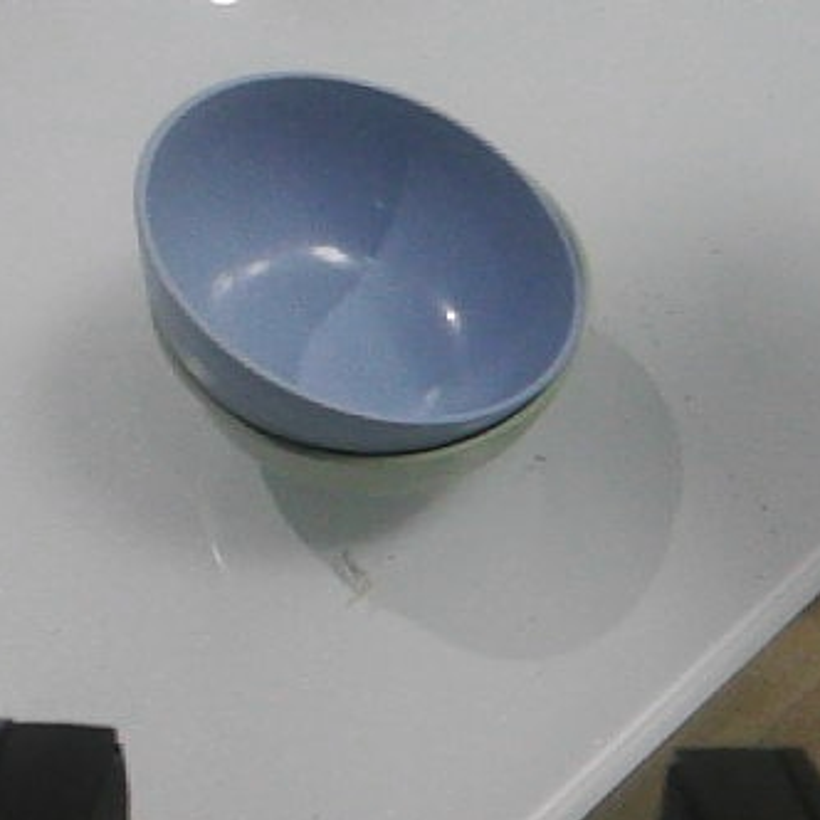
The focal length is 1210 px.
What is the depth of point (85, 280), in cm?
43.1
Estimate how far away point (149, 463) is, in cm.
39.6
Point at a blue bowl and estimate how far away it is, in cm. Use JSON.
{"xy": [366, 285], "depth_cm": 41.7}
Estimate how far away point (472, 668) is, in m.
0.37
